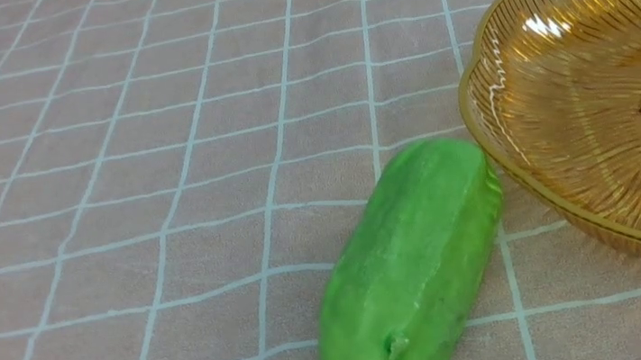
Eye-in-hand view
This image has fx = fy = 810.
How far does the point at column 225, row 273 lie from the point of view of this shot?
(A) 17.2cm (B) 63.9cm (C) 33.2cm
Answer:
(C)
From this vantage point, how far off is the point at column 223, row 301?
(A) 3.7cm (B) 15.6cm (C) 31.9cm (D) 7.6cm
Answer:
(C)
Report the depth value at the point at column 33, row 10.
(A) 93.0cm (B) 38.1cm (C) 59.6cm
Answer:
(C)
